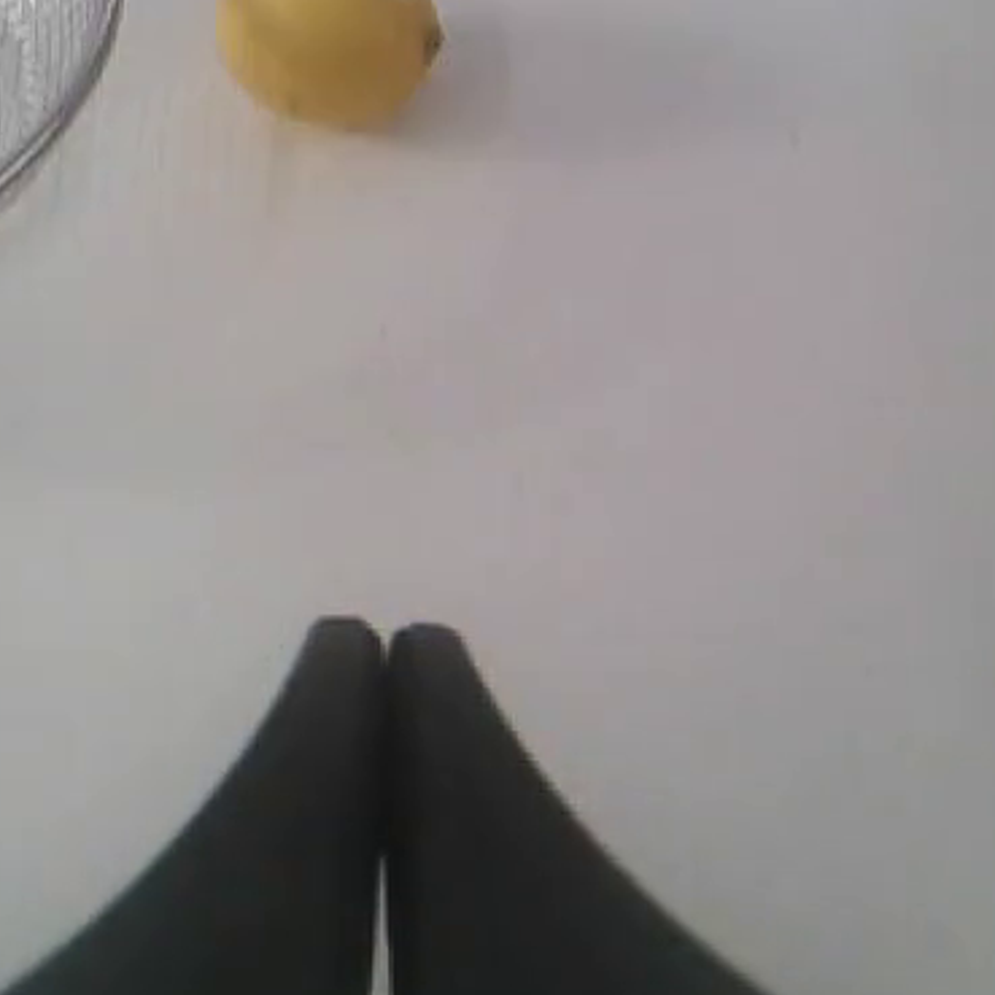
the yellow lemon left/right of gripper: left
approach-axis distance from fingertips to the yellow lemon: 11.3 inches
